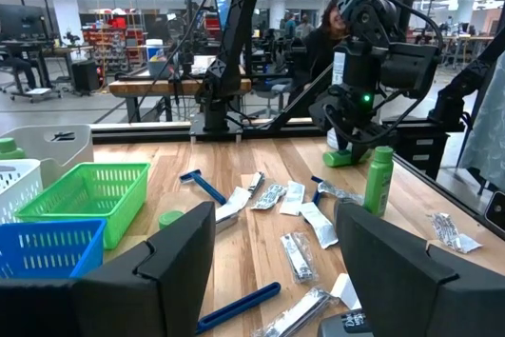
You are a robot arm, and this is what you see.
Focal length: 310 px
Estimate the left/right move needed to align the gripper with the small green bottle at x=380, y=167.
Close to 15.7 cm to the right.
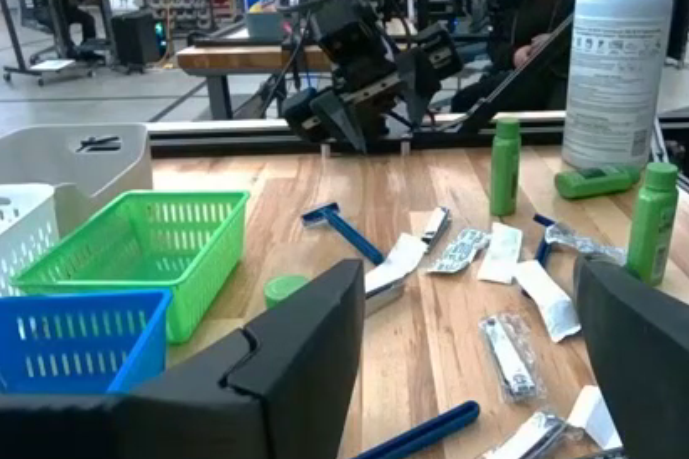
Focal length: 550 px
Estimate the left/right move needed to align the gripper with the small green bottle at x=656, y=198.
Close to 15.7 cm to the right.
